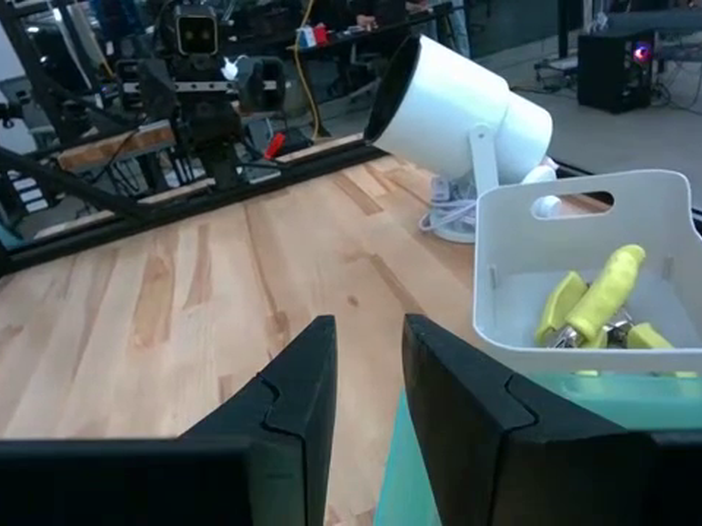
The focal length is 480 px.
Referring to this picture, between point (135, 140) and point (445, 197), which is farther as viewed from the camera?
point (135, 140)

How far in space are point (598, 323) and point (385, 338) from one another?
0.498 feet

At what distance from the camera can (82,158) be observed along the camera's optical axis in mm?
1576

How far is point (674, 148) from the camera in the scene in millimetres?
2639

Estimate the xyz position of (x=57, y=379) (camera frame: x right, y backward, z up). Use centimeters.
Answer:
(-26.9, -42.4, -10.6)

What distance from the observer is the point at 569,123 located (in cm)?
335.6

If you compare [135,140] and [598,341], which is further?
[135,140]

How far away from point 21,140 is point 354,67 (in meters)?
3.459

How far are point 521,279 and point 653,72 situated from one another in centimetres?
369.7

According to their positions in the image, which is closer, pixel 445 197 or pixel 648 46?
pixel 445 197

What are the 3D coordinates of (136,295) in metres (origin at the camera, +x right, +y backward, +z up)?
(-0.245, -0.534, -0.037)

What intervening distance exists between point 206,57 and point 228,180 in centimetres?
22.5

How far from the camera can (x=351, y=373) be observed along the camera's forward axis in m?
0.352

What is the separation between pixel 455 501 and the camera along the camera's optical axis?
0.078 metres

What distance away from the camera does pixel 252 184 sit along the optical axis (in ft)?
2.430

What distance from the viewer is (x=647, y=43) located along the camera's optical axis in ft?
10.305

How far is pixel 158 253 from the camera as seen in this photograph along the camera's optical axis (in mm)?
627

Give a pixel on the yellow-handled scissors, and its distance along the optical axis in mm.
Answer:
[594, 297], 296 mm
